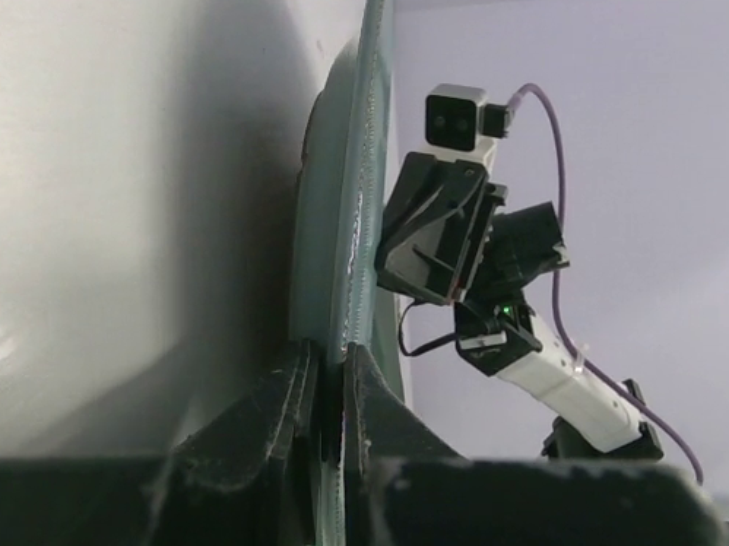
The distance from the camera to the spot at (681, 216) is 93.2 cm.
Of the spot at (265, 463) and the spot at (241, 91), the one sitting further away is the spot at (241, 91).
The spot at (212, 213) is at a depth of 16.5 cm.
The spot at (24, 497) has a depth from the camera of 3.1 cm.
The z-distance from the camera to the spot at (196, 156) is 15.7 cm.
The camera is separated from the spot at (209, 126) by 16.6 cm.
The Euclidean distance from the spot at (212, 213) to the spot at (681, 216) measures 95.3 cm.
